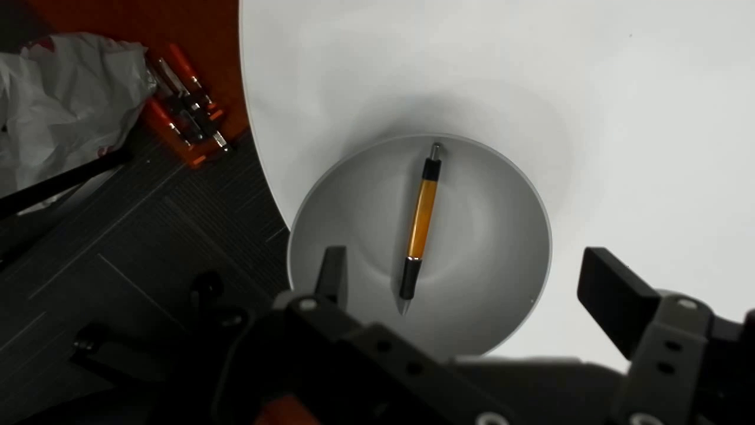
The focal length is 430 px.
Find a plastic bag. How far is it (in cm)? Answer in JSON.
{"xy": [76, 107], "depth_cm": 77.5}
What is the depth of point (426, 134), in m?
0.26
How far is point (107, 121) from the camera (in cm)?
85.0
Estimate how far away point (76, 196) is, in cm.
104.8
